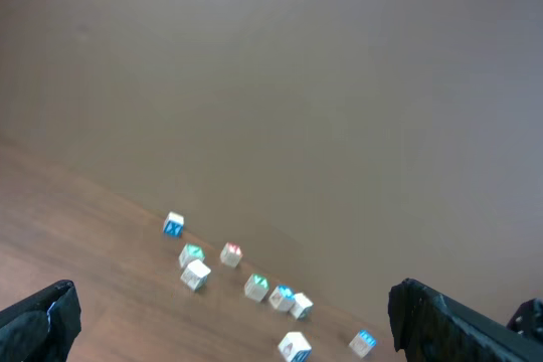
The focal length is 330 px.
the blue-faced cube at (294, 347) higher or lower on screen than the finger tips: lower
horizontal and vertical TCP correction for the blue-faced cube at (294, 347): right by 77 mm, then down by 342 mm
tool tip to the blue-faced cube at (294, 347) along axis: 240 mm
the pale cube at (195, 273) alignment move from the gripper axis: left by 68 mm, then down by 270 mm
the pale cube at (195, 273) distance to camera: 496 mm
